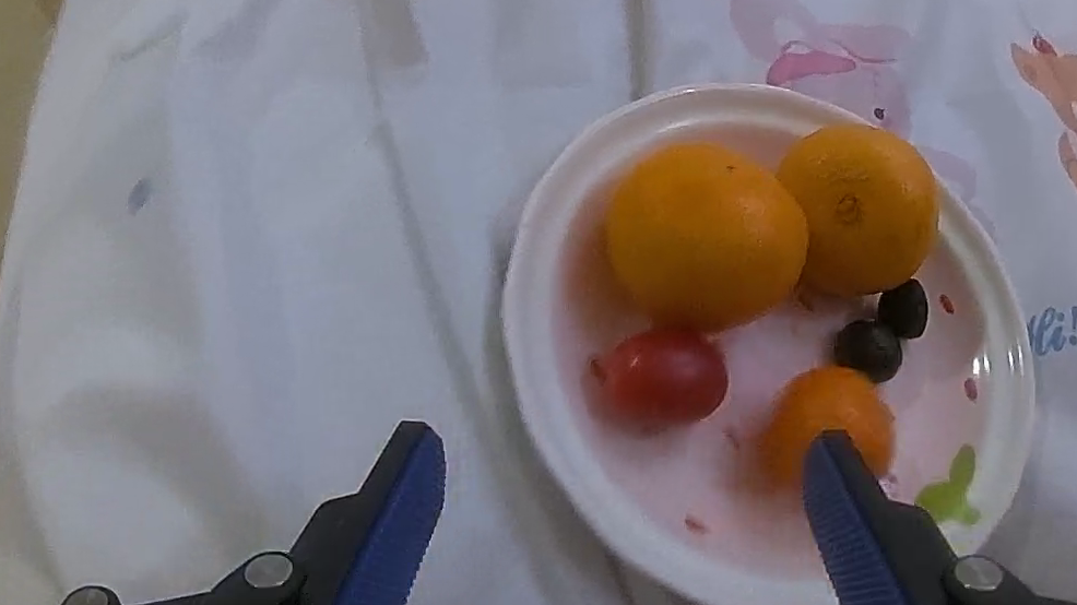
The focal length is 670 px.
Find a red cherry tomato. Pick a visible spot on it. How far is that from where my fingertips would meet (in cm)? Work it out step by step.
Where the fingertips would meet: at (619, 443), depth ≈ 13.1 cm
Red cherry tomato: at (657, 377), depth ≈ 19.7 cm
Ahead = object depth - fingertip depth = 19.7 - 13.1 = 6.6 cm
Right of the fingertips ≈ 1.1 cm
Down from the fingertips ≈ -0.3 cm
Straight-line distance = √(ahead² + right² + down²) = √(6.6² + 1.1² + (-0.3)²) = 6.7 cm
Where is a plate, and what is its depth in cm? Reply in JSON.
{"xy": [681, 505], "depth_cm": 19.8}
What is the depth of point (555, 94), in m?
0.250
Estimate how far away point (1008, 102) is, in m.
0.300
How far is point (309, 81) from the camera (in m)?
0.222
